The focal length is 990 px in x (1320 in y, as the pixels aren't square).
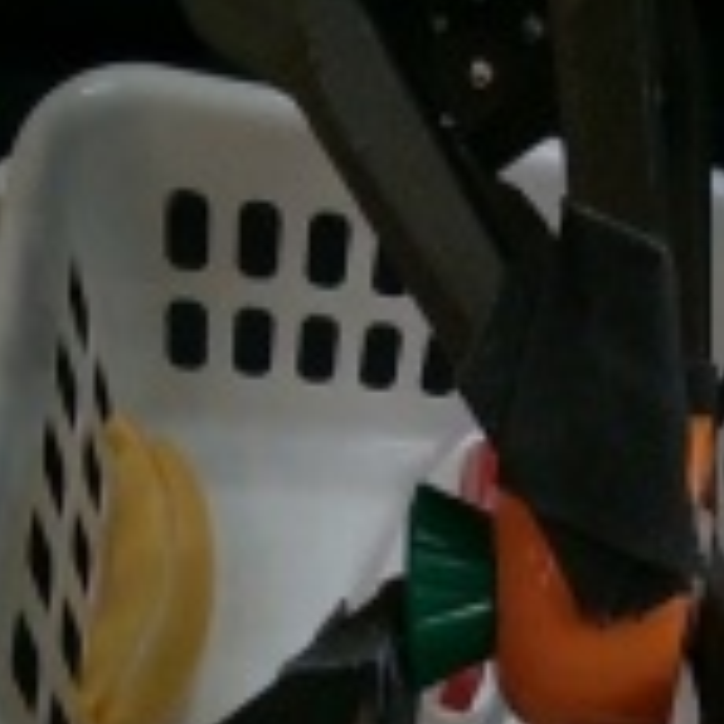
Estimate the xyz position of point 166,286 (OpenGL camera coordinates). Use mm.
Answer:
(-70, 20, -381)

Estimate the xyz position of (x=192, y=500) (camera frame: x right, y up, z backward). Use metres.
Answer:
(-0.061, -0.039, -0.371)

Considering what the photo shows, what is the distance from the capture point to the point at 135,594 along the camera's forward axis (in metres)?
0.345

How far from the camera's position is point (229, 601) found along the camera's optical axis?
0.378 metres

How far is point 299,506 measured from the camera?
40.4 cm

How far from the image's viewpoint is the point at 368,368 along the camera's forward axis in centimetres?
42.4

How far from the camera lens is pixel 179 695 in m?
0.346

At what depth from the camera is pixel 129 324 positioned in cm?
38.2

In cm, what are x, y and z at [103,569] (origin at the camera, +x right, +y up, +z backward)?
(-8.8, -5.4, -35.1)

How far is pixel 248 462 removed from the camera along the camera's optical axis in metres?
0.411

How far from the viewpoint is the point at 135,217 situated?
364mm

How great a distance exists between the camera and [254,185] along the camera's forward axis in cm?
36.3
